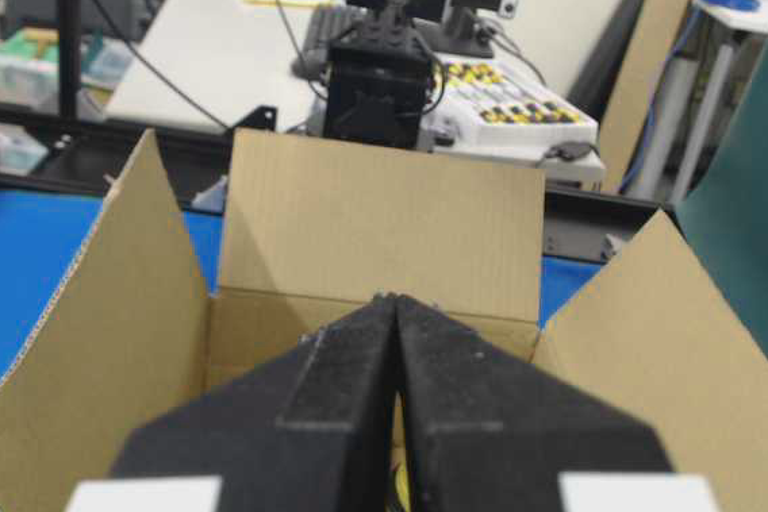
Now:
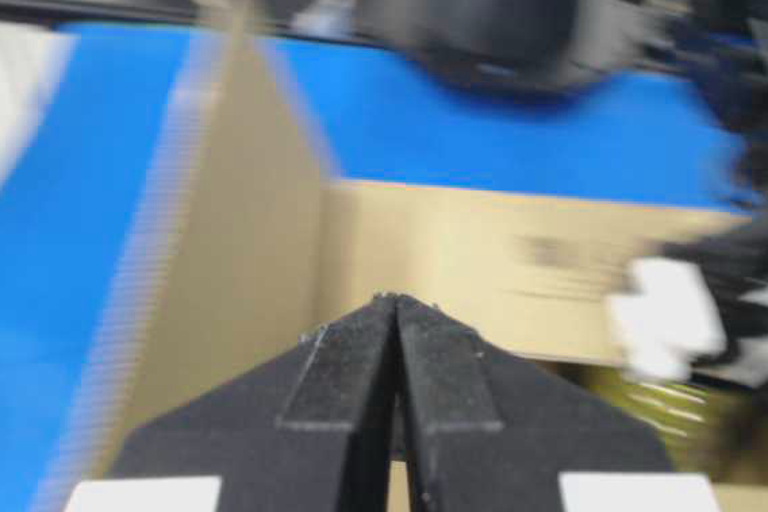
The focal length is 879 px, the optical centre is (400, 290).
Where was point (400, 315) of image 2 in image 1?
on the gripper
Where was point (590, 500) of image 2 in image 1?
on the gripper
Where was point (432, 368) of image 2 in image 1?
on the gripper
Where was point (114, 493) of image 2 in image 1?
on the gripper
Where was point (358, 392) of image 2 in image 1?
on the gripper
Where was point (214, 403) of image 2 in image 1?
on the gripper
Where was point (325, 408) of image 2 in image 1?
on the gripper
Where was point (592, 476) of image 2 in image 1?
on the gripper
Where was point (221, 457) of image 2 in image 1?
on the gripper
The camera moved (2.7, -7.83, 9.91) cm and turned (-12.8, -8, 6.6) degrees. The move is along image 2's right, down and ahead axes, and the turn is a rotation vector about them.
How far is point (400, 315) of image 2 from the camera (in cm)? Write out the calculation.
In image 1: it moves with the camera, so can't triangulate
Depth ≈ 14.6 cm
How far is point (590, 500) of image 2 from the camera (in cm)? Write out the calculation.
In image 1: it moves with the camera, so can't triangulate
Depth ≈ 8.1 cm
